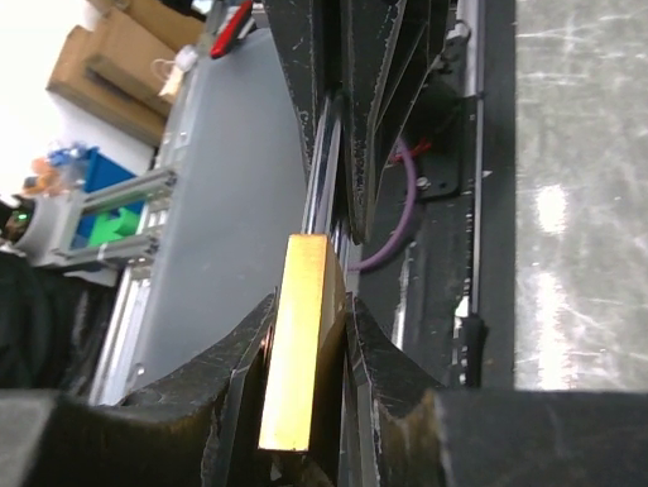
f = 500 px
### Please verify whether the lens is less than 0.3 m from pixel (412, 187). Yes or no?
no

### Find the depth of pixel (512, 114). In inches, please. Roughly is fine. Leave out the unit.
19

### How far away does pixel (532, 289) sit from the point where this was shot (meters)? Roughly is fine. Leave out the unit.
0.41

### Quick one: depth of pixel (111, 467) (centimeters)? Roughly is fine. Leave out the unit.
4

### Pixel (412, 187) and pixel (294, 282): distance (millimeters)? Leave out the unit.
423

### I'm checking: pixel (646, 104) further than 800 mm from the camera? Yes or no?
no

